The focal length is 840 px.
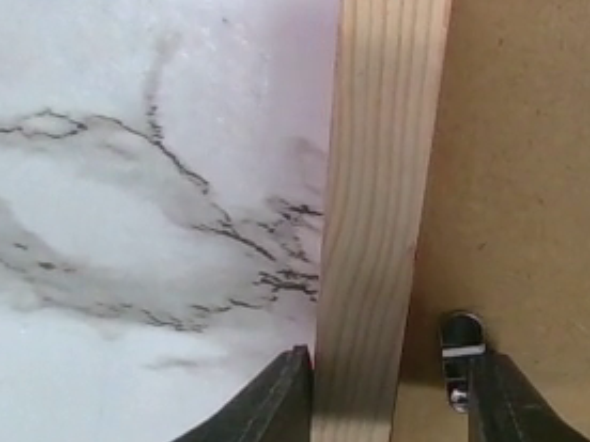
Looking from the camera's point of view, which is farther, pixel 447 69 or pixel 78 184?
pixel 78 184

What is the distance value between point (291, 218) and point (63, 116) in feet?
0.134

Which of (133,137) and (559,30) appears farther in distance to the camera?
(133,137)

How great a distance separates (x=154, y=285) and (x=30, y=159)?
0.031 metres

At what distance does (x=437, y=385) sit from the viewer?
6.17 inches

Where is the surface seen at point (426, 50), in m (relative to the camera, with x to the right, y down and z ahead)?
(0.019, -0.024, 0.120)

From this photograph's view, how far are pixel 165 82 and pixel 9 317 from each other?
2.40 inches

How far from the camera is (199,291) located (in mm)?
161

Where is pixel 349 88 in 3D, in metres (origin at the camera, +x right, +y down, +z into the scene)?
(0.008, -0.019, 0.125)

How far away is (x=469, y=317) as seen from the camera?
14.6 cm

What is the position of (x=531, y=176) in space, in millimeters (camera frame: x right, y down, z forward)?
(38, -7, 133)

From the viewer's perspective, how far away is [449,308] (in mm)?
148

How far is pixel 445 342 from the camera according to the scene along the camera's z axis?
5.82 inches

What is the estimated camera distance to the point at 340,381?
0.150 meters

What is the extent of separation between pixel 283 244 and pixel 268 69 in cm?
3.3

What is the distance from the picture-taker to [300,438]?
0.134 metres

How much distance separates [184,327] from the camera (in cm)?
16.6

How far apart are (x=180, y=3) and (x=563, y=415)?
0.333ft

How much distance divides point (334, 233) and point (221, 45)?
0.034 metres

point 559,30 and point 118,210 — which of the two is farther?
point 118,210

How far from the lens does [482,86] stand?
0.127 m
